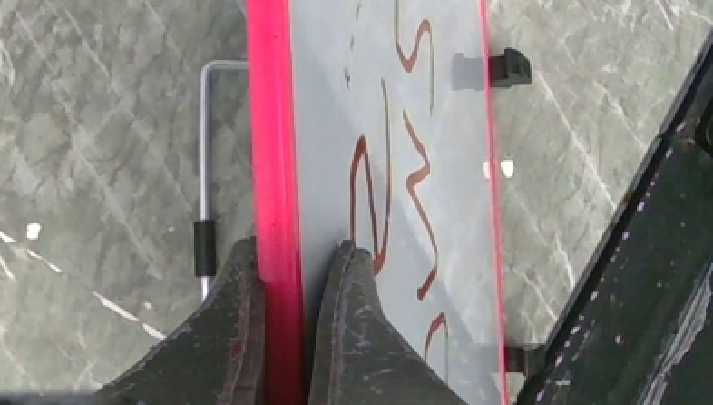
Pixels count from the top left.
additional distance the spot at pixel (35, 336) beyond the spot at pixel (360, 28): 176 millimeters
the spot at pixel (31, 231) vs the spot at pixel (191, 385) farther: the spot at pixel (31, 231)
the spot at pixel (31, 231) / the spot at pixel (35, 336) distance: 46 millimeters
